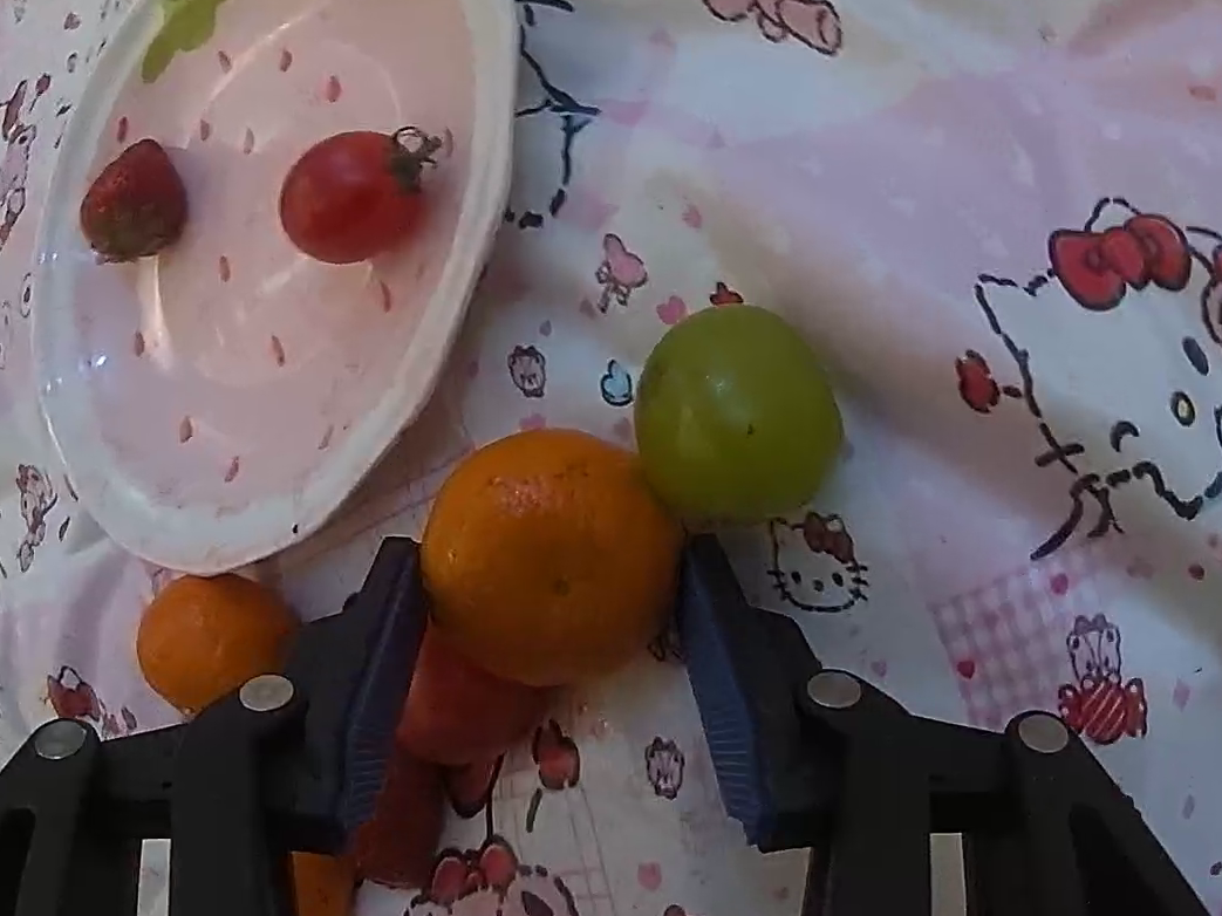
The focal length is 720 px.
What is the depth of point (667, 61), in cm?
12.9
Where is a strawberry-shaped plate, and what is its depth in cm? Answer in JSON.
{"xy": [224, 383], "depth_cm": 19.3}
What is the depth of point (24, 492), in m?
0.25
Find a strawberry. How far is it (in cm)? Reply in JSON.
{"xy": [132, 214], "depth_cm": 19.1}
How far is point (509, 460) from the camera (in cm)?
11.3
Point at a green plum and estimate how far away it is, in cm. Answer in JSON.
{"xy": [738, 415], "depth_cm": 9.7}
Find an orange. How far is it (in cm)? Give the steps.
Location: (550, 542)
Endpoints: (423, 539), (675, 576)
Span in pixels = sqrt((675 - 423)^2 + (576 - 539)^2) = 255 px
True span: about 4.0 cm
Depth = focal length * true span / span in pixels = 720 * 4.0 / 255 = 11.3 cm
